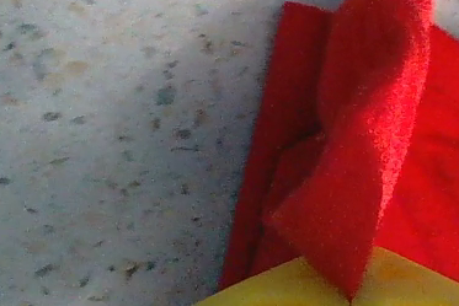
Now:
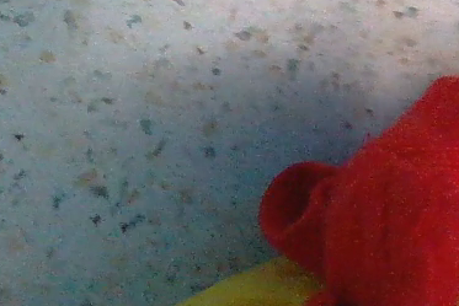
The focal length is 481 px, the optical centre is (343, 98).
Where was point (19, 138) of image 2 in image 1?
[196, 220]
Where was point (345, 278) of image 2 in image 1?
on the gripper
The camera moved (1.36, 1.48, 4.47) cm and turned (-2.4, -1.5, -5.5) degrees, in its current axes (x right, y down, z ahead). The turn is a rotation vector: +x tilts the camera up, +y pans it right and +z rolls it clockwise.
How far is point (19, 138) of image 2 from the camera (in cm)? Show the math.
Same point in image 1: (196, 220)
Lens distortion: too large to triangulate
Depth ≈ 7.0 cm
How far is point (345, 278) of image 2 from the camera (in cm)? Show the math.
Same point in image 1: it moves with the camera, so can't triangulate
Depth ≈ 6.5 cm
